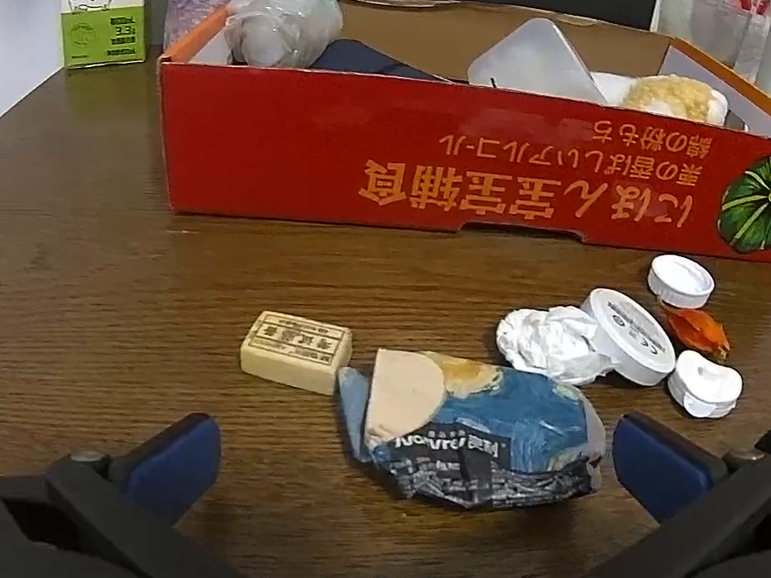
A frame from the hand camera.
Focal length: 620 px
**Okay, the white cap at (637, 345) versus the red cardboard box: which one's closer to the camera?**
white cap

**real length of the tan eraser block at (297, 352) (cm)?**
3.4

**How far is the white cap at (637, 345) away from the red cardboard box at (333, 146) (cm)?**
14.2

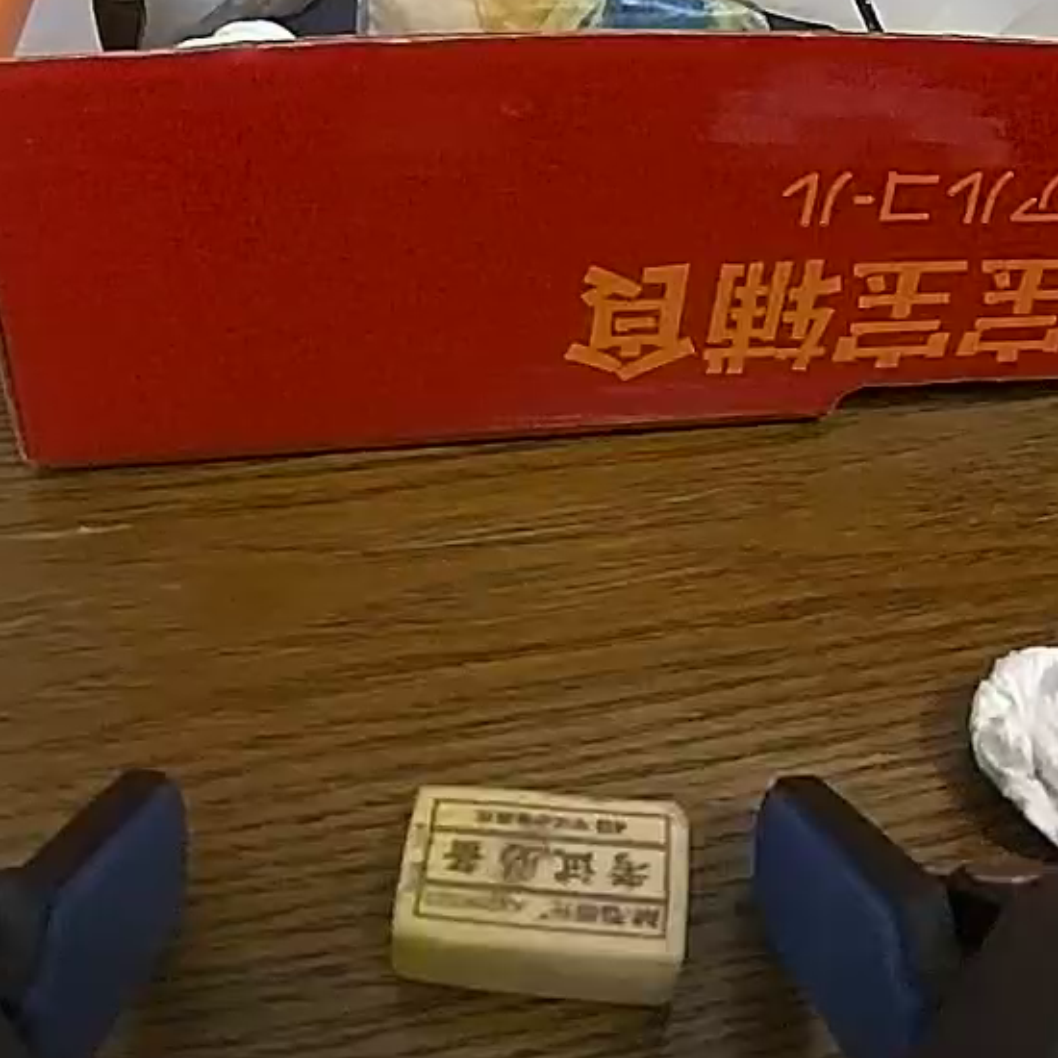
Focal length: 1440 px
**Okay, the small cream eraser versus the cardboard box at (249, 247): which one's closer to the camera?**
small cream eraser

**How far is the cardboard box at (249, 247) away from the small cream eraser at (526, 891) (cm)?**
9.9

